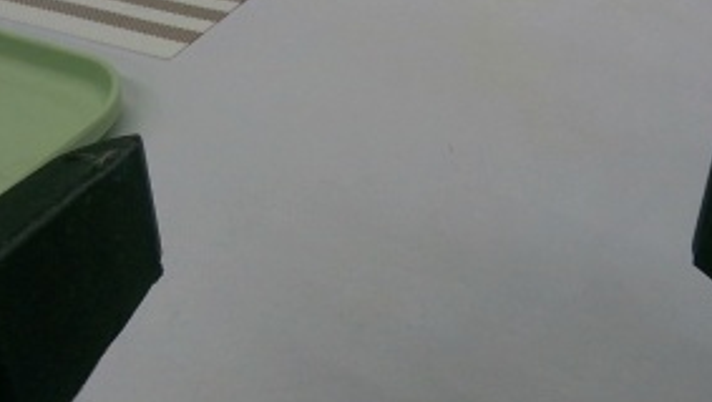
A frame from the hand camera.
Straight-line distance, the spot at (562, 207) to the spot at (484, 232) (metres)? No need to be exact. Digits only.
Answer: 0.03
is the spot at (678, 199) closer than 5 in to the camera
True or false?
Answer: False.
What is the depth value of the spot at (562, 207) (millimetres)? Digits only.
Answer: 182
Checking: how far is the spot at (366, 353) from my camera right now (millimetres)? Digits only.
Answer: 148
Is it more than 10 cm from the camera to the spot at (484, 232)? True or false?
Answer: True.
